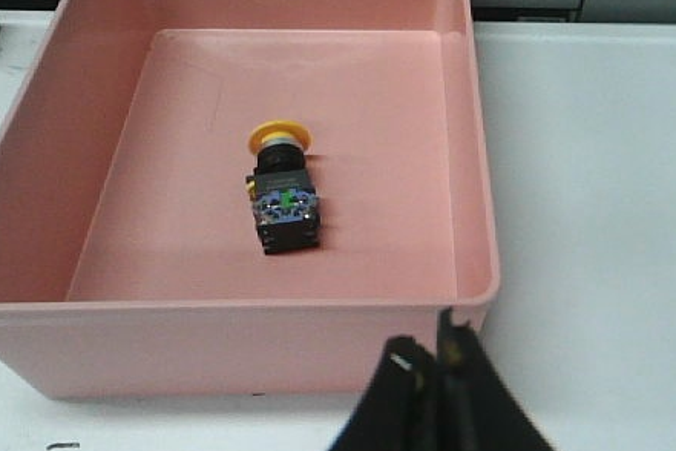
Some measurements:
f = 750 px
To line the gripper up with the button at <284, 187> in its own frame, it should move 3.3 inches to the left and 3.3 inches down.
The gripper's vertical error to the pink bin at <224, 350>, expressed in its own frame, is 4.8 inches down.
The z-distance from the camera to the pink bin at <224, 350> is 13.7 inches.
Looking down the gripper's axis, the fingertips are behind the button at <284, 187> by 12.4 inches.
